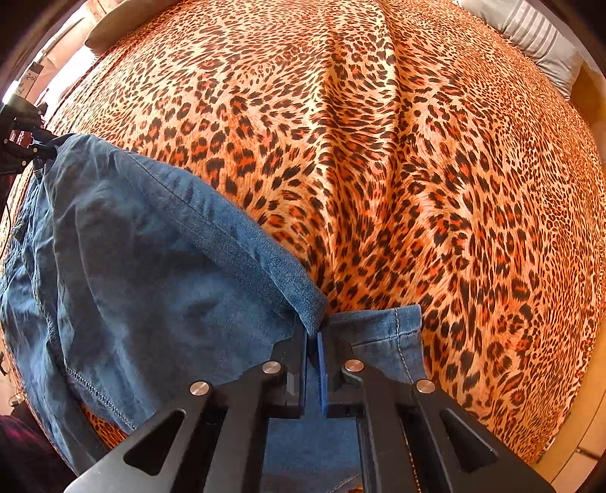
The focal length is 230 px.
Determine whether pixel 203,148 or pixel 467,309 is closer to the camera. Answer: pixel 467,309
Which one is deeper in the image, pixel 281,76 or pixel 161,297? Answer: pixel 281,76
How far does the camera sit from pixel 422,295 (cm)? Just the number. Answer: 16.7
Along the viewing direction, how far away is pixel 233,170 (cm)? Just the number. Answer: 18.3
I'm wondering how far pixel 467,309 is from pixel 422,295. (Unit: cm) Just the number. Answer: 5.0
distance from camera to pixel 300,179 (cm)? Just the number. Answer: 18.0
